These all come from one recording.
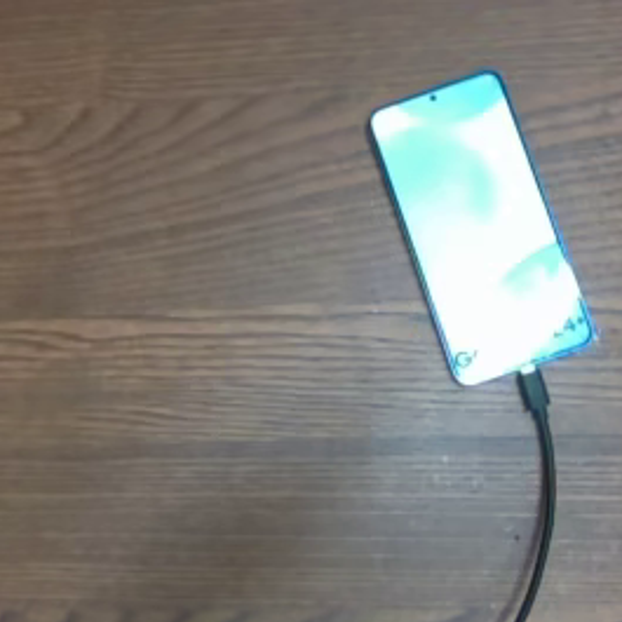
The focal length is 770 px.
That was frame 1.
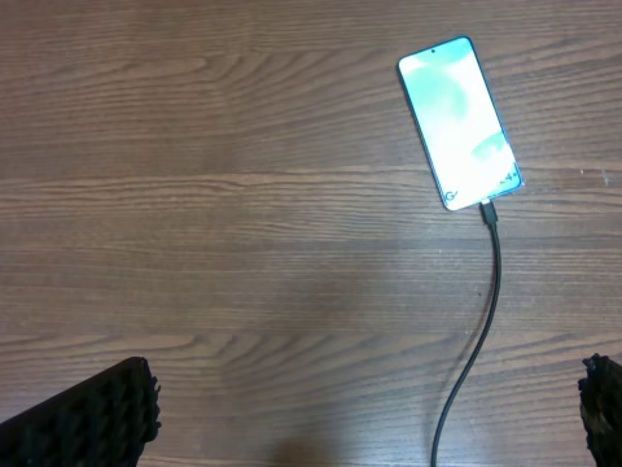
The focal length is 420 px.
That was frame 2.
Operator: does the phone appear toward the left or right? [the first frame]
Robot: right
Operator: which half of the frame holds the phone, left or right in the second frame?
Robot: right
